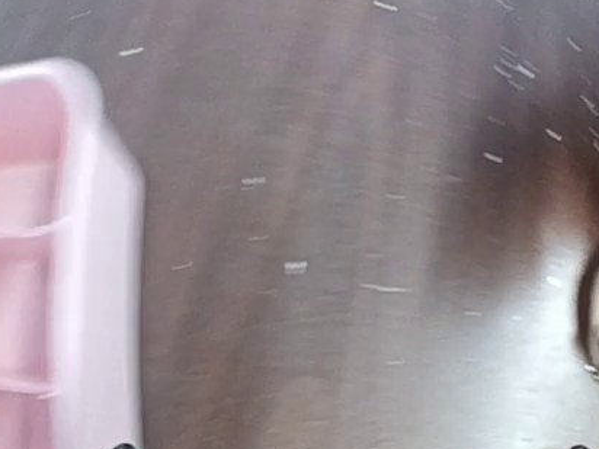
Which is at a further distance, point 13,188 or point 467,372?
point 13,188

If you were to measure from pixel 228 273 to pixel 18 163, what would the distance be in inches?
5.30

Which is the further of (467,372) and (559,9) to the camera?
(559,9)

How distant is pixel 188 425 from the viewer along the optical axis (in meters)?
0.220

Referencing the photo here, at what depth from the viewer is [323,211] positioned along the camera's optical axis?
0.792ft

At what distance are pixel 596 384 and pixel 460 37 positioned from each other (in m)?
0.209

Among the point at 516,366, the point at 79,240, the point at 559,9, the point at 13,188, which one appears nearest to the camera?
the point at 79,240

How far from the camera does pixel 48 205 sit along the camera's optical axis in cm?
24.3

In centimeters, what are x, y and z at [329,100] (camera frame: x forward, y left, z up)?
(25.5, -1.5, 6.6)

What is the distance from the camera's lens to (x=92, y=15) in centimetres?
27.9

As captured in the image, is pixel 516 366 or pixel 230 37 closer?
pixel 516 366

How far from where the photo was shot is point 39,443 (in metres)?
0.217

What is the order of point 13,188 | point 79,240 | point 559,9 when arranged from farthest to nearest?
point 559,9 > point 13,188 > point 79,240

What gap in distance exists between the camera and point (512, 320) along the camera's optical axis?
22.3 cm

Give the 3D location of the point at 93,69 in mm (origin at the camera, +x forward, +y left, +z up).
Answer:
(269, 125, 93)

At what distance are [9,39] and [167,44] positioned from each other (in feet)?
0.404

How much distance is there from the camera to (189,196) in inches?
9.70

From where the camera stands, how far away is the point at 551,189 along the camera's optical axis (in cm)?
23.7

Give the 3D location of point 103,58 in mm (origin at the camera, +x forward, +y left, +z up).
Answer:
(270, 119, 99)

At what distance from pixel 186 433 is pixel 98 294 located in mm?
86

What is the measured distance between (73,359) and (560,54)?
0.298 metres

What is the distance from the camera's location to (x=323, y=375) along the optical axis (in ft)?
0.732

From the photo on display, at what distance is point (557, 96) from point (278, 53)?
0.535 feet
